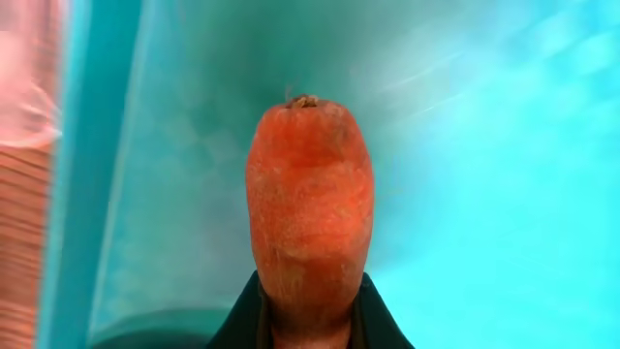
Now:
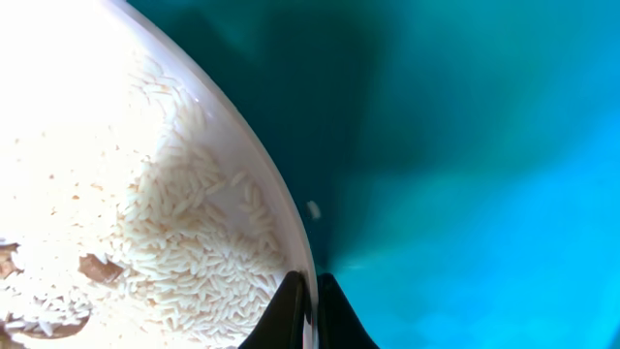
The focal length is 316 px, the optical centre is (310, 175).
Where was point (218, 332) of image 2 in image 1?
out of view
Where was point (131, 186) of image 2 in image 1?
out of view
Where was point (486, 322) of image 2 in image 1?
out of view
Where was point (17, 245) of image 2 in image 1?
out of view
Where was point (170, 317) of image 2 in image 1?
out of view
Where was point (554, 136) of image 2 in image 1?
out of view
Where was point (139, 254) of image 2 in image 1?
out of view
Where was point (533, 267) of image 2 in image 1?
out of view
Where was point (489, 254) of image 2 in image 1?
out of view
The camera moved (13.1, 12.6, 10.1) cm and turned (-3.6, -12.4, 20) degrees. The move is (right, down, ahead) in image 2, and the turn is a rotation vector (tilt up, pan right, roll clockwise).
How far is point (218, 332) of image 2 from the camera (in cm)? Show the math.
In image 1: out of view, so can't triangulate
Depth by eye ≈ 10.0 cm
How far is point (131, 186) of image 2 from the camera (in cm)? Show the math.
In image 1: out of view, so can't triangulate
Depth by eye ≈ 8.2 cm
